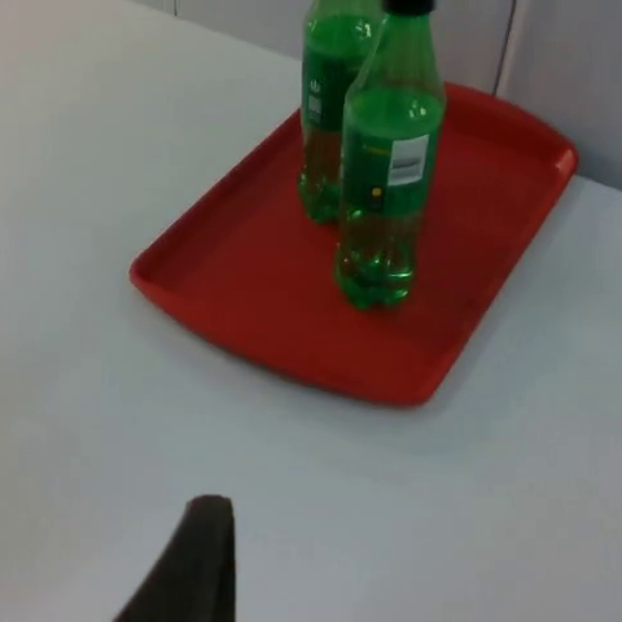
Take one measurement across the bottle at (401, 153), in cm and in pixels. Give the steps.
Real size ≈ 5.8 cm
Opposite edges: (343, 150), (435, 156)
Apparent size = sqrt((435 - 343)^2 + (156 - 150)^2) = 92 px
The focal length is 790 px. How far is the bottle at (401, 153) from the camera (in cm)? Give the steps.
Depth = focal length * real size / apparent size = 790 * 5.8 / 92 = 49.8 cm
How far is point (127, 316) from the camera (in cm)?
60.4
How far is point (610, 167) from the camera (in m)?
0.707
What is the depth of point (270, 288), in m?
0.615
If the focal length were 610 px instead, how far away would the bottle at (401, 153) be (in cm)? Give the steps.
Depth = focal length * real size / apparent size = 610 * 5.8 / 92 = 38.5 cm
